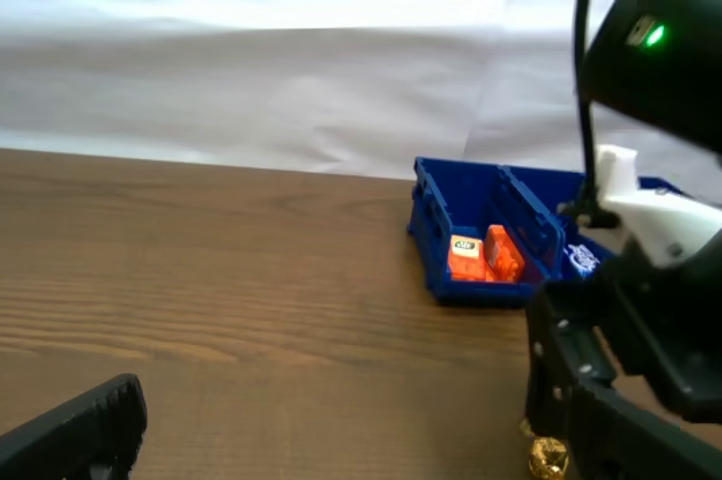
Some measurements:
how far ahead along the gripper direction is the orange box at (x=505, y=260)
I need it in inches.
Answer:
11.1 in
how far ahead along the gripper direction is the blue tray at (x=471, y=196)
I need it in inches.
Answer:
15.8 in
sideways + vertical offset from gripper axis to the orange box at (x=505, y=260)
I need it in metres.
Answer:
0.124 m to the right, 0.115 m down
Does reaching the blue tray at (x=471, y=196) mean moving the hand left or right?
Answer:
right
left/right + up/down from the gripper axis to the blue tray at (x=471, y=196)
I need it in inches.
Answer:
4.5 in to the right, 3.9 in down
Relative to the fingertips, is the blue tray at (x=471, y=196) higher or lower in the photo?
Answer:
higher
